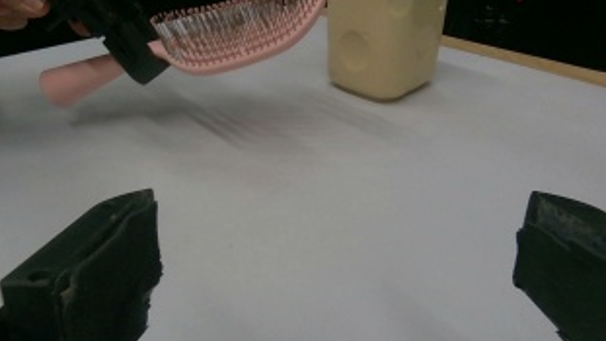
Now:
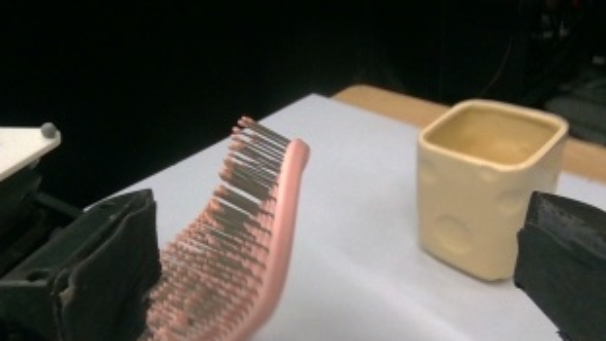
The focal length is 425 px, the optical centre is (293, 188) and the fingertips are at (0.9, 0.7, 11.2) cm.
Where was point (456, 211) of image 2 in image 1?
[356, 24]
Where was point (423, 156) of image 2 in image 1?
out of view
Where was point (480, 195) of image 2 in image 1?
[374, 0]
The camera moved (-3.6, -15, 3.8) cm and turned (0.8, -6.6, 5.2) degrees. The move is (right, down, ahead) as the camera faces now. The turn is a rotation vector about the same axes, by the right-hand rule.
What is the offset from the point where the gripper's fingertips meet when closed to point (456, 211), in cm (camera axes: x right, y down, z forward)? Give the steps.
Same point in image 1: (356, 24)
Lens distortion: small
Corrected for the turn = (356, 24) rotated by (-0.8, 6.6, -5.2) degrees = (391, 20)
Disparity in y = 20 - 211 = -191 px
Pixels from centre = 20 - 188 = -168 px
Depth = (focal length * move down - pixels from centre * move ahead) / disparity = (425 * (-15) - (-168) * 3.8) / (-191) = (-6375 - (-638.4)) / (-191) = -5736.6 / (-191) = 30.0 cm
Right of the camera = (x - centre x) * depth / focal length = (456 - 293) * 30.0 / 425 = 11.5 cm
Down from the camera = (y - centre y) * depth / focal length = (211 - 188) * 30.0 / 425 = 1.6 cm
From the fingertips = (right, down, depth) - fingertips = (11.5, 1.6, 30.0) - (0.9, 0.7, 11.2) = (10.6, 0.9, 18.8) cm
Is that point where the fingertips would close? no
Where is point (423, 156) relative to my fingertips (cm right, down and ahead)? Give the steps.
Same point in image 1: out of view, so can't triangulate
Depth by eye ≈ 29.8 cm
Right of the camera = (x - centre x) * depth / focal length = (423 - 293) * 29.8 / 425 = 9.1 cm
Down from the camera = (y - centre y) * depth / focal length = (156 - 188) * 29.8 / 425 = -2.2 cm
From the fingertips = (right, down, depth) - fingertips = (9.1, -2.2, 29.8) - (0.9, 0.7, 11.2) = (8.2, -2.9, 18.6) cm
Is that point where the fingertips would close? no
